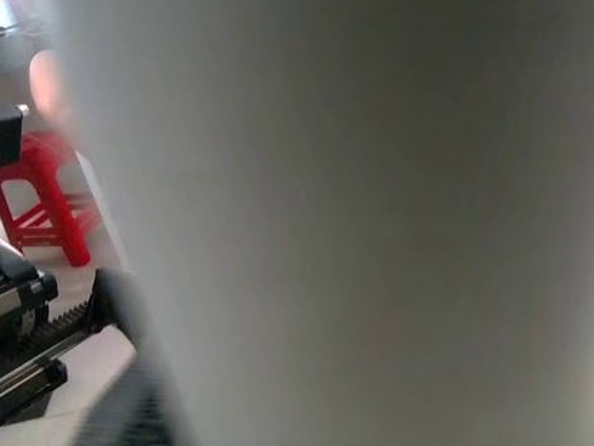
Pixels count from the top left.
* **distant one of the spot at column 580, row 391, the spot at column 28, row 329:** The spot at column 28, row 329
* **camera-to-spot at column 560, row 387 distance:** 5.3 cm
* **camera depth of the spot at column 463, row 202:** 4.4 cm
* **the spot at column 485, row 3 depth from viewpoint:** 3.9 cm
